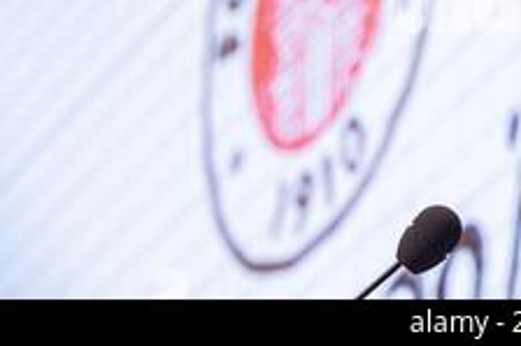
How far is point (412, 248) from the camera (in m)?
5.372
